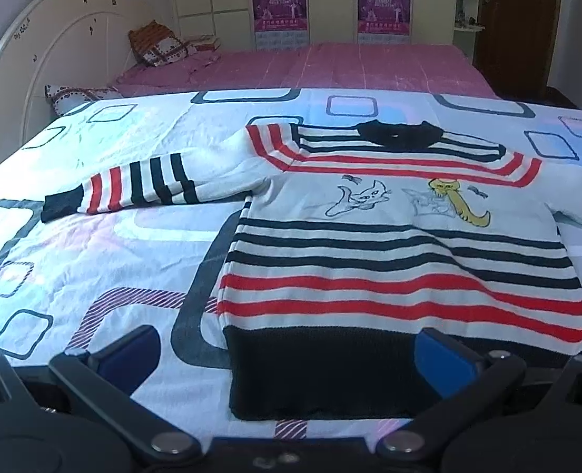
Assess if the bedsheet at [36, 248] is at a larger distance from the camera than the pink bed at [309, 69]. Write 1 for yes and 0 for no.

0

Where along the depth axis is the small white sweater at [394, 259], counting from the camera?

Around 0.417 m

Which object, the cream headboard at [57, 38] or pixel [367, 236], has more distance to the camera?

The cream headboard at [57, 38]

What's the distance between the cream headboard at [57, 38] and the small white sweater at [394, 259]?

Around 1.614 m

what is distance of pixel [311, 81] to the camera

Around 1.565 m

